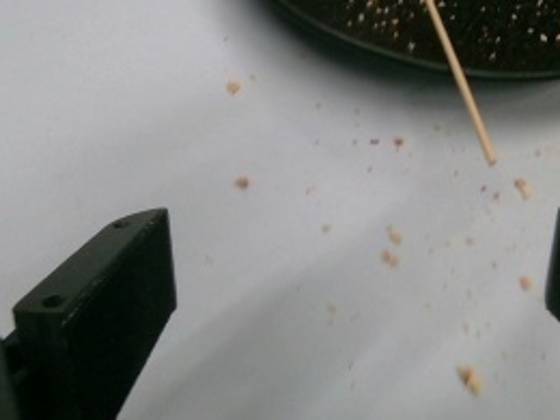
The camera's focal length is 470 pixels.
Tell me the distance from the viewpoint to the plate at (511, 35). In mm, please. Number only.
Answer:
176
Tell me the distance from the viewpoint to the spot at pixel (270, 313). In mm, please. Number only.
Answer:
137
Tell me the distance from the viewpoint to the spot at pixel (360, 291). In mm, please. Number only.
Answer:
141
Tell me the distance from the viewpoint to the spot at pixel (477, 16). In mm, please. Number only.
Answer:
186
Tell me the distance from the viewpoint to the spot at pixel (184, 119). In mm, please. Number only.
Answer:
171
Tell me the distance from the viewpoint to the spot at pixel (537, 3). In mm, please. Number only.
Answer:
191
